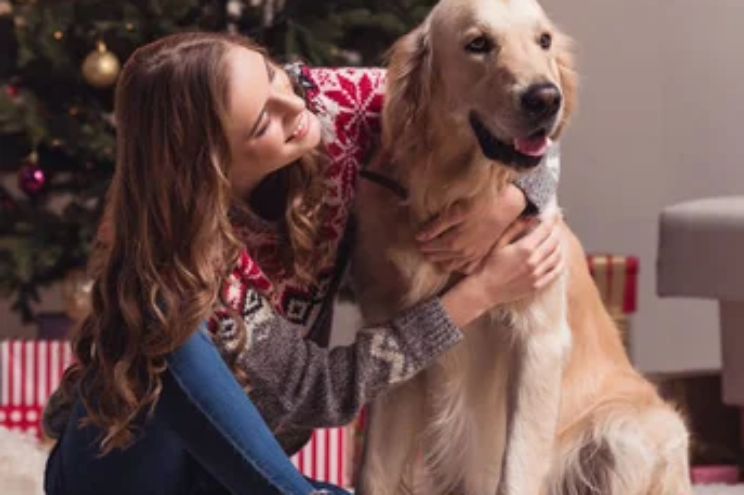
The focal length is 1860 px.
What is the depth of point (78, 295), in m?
3.592
